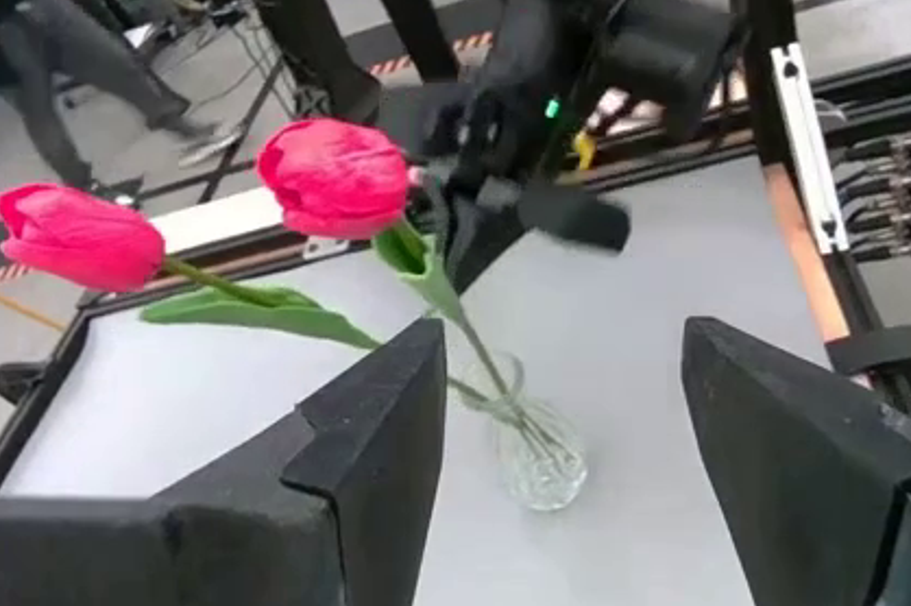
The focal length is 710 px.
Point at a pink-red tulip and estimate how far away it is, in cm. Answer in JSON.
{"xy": [88, 240], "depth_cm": 16.0}
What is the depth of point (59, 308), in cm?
262.4
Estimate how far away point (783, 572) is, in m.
0.076
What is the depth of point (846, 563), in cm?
6.4
